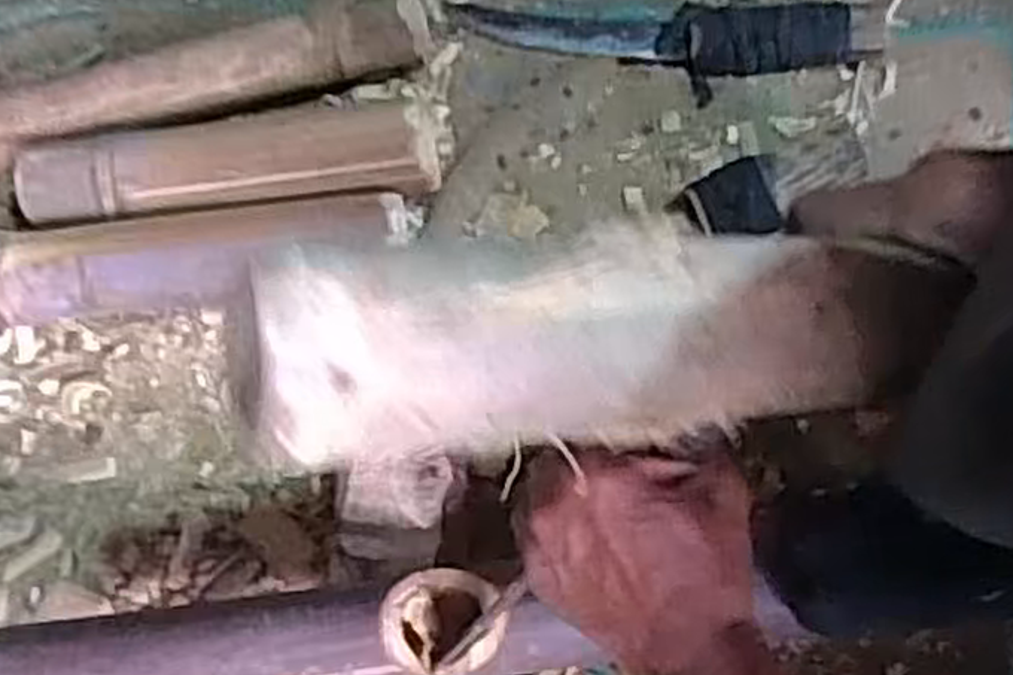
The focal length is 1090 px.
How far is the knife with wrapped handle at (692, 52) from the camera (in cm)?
72.4
